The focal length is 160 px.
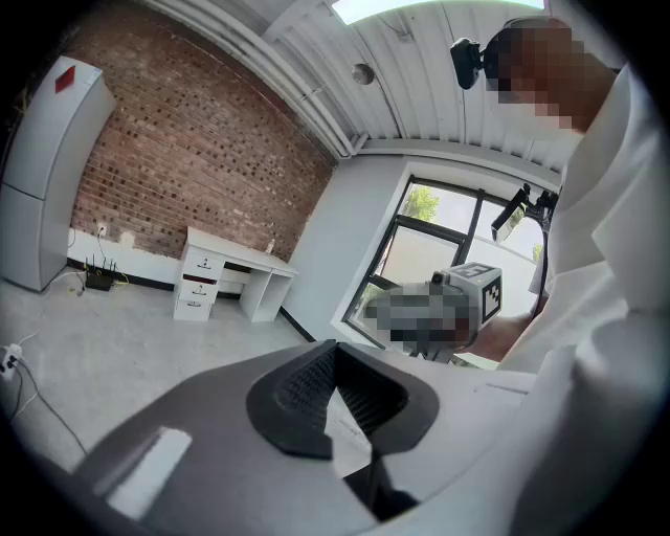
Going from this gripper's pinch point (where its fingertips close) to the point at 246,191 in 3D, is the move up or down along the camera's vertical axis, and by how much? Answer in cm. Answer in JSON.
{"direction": "up", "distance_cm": 93.6}

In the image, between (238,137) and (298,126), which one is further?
(298,126)

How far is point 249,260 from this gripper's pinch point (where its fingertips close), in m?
1.562

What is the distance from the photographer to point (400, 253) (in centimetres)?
200.0

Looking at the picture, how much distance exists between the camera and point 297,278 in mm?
2283

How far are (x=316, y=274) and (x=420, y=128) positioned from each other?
2.324m

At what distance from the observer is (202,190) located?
1256 mm

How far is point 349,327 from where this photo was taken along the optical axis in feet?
6.543

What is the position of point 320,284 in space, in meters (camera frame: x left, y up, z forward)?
(0.197, -0.235, 2.054)

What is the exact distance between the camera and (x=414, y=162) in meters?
1.743

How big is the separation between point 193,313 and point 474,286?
1871 mm

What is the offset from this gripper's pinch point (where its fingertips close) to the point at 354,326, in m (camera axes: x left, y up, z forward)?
(-0.237, -0.743, 1.910)

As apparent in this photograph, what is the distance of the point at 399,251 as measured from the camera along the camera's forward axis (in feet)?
6.587

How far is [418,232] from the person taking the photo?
1.913m

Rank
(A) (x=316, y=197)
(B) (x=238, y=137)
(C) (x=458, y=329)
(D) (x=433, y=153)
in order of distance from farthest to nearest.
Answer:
(A) (x=316, y=197) > (D) (x=433, y=153) > (B) (x=238, y=137) > (C) (x=458, y=329)

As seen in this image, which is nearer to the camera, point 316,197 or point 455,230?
point 455,230

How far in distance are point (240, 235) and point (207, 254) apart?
724 mm

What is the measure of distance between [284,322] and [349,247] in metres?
1.374

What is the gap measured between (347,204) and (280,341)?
1972 mm

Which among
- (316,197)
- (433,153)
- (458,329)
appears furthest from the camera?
(316,197)

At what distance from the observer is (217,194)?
1.387 metres

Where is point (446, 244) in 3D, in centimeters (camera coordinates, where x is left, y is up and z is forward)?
(-135.1, 26.8, 170.0)

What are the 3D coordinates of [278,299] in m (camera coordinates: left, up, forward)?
(0.740, -0.439, 1.972)

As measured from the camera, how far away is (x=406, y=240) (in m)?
1.980

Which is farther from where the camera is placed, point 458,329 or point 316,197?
point 316,197

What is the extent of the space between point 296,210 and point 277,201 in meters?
0.342

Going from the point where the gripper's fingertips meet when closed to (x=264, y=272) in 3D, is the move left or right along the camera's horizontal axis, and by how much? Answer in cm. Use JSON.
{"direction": "left", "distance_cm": 84.4}
